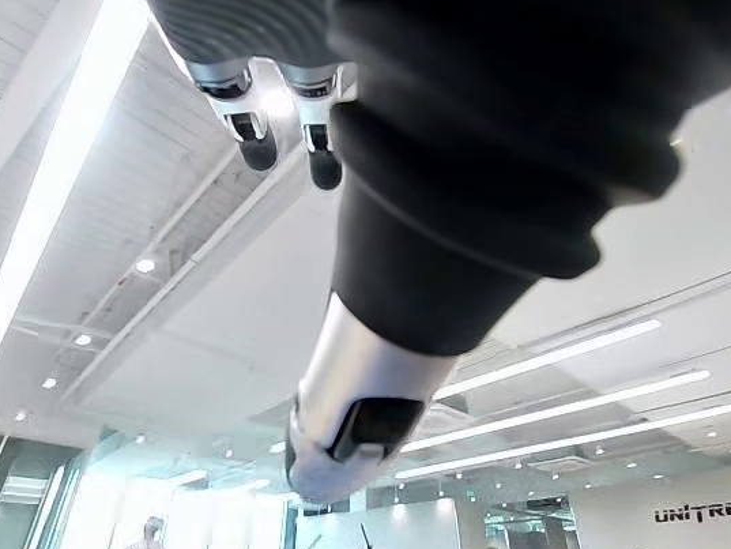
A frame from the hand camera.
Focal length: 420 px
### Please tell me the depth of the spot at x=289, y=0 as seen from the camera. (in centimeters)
7 cm

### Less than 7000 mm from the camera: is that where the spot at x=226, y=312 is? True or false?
True

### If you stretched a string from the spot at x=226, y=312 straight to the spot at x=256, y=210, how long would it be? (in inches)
34 in

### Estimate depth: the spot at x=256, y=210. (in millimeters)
2100 mm

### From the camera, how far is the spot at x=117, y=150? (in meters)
2.02 m

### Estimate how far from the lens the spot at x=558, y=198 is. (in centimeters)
6 cm

